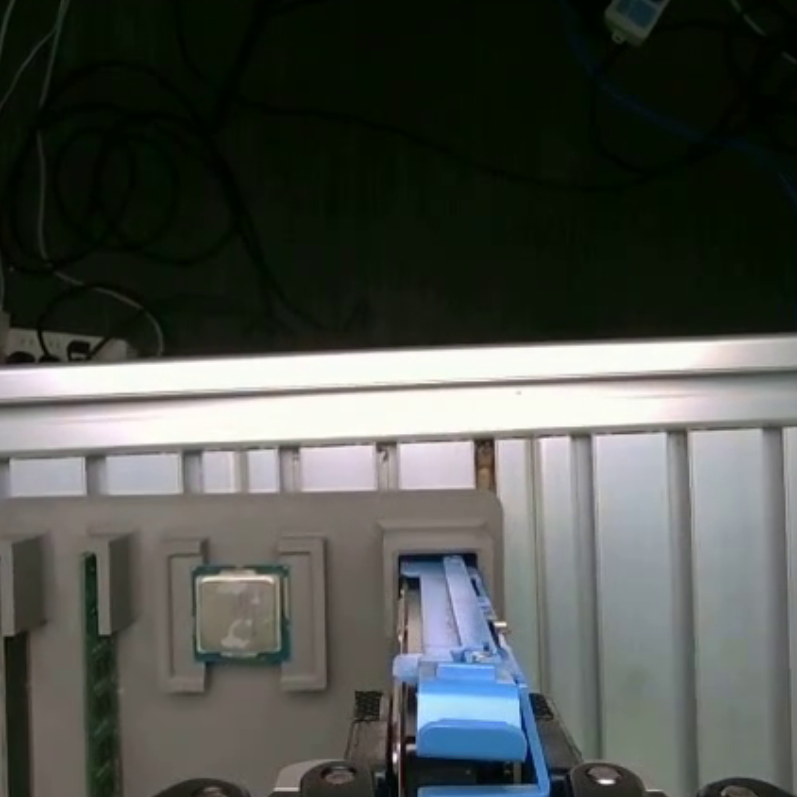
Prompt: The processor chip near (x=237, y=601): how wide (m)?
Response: Close to 0.034 m.

